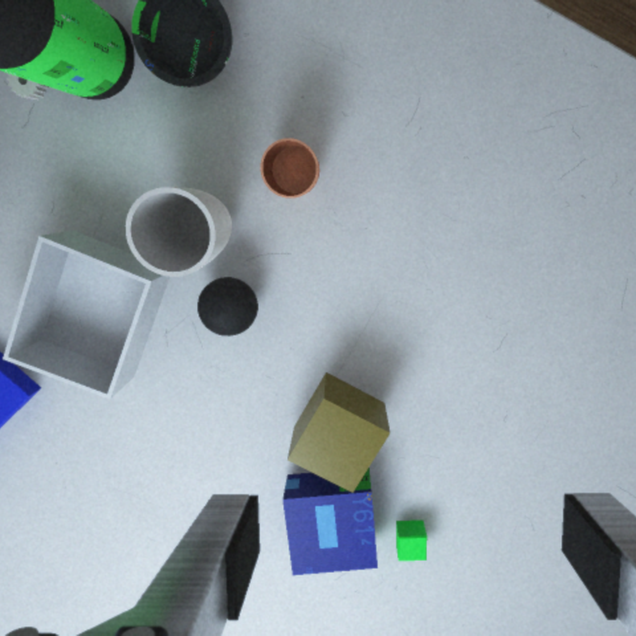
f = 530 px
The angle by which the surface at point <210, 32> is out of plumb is 90 deg.
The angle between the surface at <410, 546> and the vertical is 90 deg.
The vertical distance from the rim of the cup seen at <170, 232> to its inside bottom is 7 centimetres.
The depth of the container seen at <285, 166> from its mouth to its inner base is 4 centimetres.
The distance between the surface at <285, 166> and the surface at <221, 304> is 10 centimetres.
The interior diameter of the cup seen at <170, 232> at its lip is 4 centimetres.
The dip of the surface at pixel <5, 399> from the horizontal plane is 0 deg.
